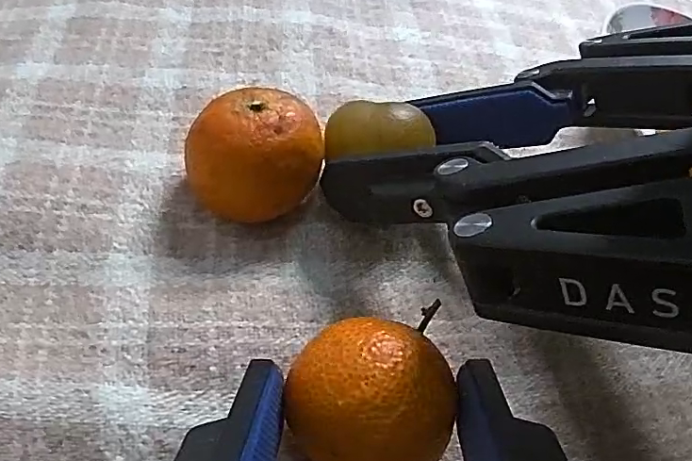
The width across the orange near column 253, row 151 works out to 3.7 cm.
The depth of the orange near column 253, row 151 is 14.5 cm.
